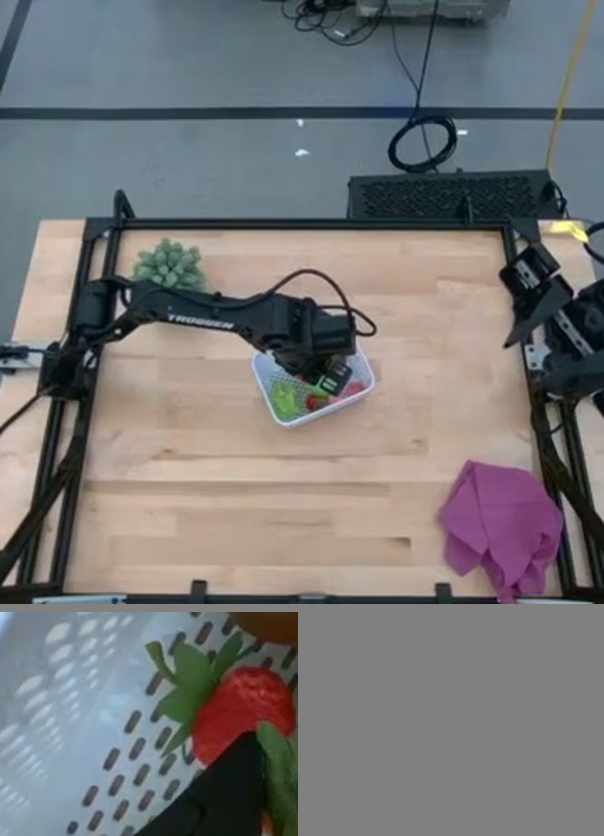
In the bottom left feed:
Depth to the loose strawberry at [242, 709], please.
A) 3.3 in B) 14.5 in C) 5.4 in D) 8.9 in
C) 5.4 in
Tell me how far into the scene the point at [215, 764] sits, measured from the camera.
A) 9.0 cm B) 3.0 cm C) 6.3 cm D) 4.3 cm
A) 9.0 cm
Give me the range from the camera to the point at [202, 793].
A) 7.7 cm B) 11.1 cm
A) 7.7 cm
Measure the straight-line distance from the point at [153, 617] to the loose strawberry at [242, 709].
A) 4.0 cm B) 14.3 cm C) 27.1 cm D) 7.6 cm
A) 4.0 cm
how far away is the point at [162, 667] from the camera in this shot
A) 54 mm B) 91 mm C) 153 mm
C) 153 mm
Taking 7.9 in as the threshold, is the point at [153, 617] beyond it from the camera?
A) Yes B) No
B) No
